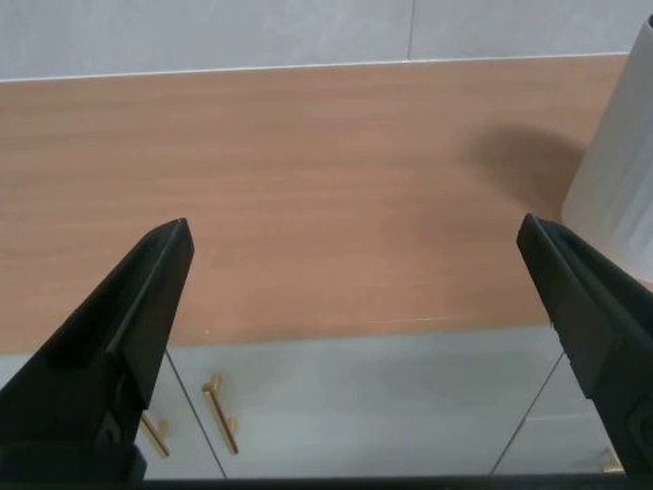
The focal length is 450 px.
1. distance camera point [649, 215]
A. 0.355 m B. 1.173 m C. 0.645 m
A
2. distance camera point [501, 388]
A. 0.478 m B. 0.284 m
A
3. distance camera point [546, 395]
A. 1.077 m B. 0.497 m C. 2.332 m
B
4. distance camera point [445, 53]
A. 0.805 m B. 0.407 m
A
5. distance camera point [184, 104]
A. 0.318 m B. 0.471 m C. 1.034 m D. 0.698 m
D
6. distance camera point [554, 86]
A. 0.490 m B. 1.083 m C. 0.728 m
C
